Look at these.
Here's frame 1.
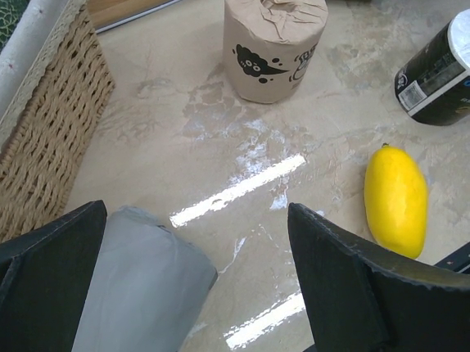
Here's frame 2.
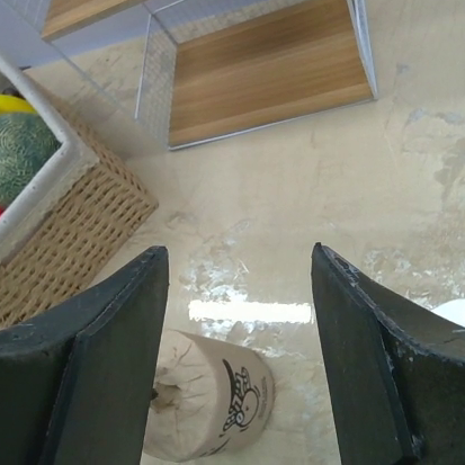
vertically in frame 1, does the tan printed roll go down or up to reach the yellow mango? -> down
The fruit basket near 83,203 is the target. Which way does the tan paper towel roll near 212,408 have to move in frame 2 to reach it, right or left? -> left
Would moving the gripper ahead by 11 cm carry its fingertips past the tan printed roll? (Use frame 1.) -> no
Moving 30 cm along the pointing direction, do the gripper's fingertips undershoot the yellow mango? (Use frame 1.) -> no
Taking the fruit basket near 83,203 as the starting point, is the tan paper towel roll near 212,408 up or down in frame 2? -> down
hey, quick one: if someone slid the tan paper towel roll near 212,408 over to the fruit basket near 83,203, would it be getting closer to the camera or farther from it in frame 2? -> farther
